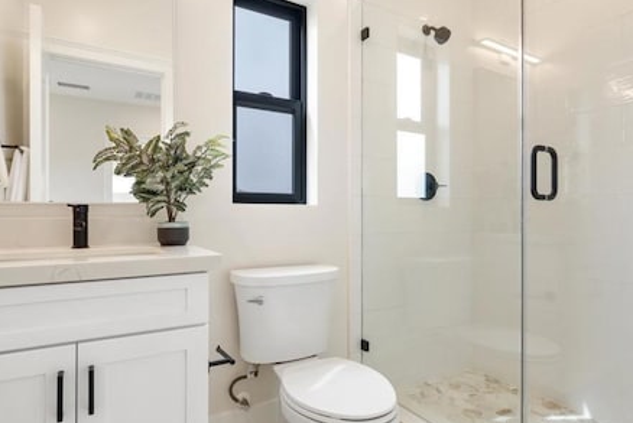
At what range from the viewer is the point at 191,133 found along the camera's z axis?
1687 mm

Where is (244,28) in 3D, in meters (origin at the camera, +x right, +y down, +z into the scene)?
(-0.33, -0.85, 1.96)

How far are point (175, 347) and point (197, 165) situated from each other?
0.66 metres

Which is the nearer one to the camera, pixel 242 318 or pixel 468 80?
pixel 242 318

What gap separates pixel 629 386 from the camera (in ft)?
5.52

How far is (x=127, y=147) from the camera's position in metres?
1.53

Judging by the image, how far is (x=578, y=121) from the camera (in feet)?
6.06

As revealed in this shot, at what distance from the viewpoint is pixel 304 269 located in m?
1.74

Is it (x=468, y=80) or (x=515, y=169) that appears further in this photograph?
(x=468, y=80)

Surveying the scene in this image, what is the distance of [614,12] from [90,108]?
2172 mm

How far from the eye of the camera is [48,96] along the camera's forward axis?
150 cm

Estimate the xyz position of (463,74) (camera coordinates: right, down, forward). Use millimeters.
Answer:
(731, -682, 2034)

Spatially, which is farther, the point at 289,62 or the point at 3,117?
the point at 289,62

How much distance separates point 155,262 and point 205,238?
0.60 meters

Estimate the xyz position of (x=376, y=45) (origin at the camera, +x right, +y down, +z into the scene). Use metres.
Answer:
(0.30, -0.83, 2.06)

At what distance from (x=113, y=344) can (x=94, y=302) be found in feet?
0.37

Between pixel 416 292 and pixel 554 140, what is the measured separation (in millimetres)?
974

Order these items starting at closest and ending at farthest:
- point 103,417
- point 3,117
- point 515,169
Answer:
point 103,417 → point 3,117 → point 515,169

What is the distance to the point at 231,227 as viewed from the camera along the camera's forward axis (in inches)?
69.1

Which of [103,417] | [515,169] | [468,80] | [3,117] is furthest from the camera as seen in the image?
[468,80]

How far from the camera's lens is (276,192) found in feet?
6.50

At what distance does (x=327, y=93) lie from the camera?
1.99 meters

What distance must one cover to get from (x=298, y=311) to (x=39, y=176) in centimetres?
101
